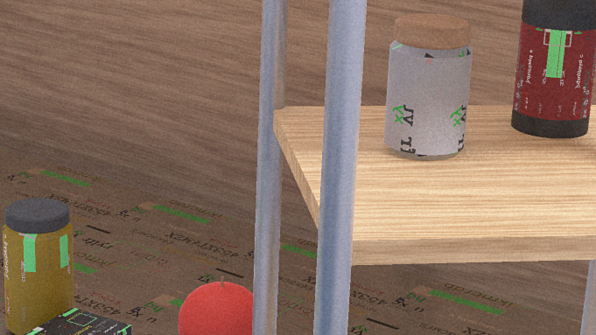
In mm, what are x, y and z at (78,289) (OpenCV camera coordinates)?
(-231, 128, 1348)

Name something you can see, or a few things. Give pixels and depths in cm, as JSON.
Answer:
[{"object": "jar", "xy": [37, 262], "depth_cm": 120.1}, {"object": "bottle", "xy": [557, 53], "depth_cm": 98.1}]

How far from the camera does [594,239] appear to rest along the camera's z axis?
0.812 metres

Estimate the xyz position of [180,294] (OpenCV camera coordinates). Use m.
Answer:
(-0.123, 0.133, 1.346)

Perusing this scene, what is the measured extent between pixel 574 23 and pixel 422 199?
21.4 centimetres

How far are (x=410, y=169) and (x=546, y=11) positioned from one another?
17.1 cm

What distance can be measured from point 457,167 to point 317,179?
10.8cm

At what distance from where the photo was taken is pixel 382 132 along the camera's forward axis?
3.280 feet

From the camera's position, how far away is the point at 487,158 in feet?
3.112

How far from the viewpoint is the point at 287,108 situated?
105.3cm

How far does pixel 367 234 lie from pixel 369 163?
14.0 cm

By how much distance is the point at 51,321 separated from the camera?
1209 millimetres

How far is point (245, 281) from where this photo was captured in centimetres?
138.4

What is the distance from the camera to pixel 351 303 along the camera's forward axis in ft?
4.398

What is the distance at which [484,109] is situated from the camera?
3.517 feet
